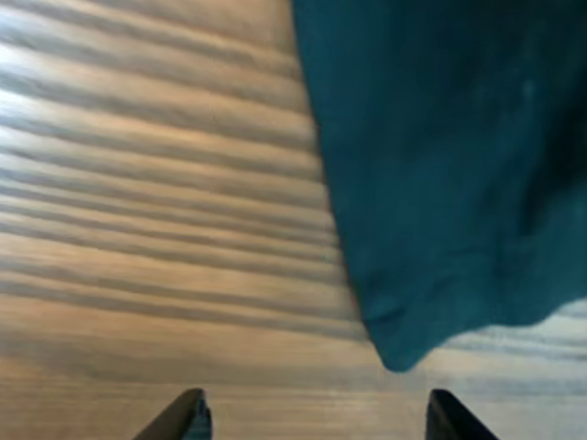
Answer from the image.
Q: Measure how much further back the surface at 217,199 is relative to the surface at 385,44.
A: approximately 0.9 in
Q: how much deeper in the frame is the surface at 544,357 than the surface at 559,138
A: approximately 2.6 in
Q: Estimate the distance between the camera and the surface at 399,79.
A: approximately 4.5 in
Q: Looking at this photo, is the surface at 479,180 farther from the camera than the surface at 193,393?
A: yes
